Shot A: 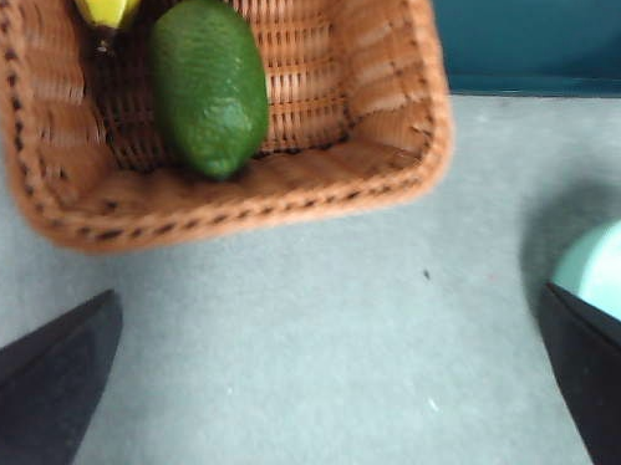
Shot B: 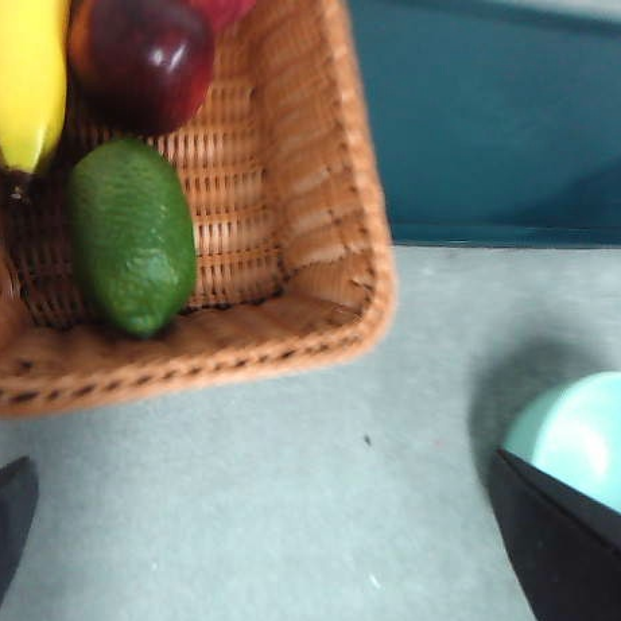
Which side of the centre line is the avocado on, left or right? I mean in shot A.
left
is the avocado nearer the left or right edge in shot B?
left
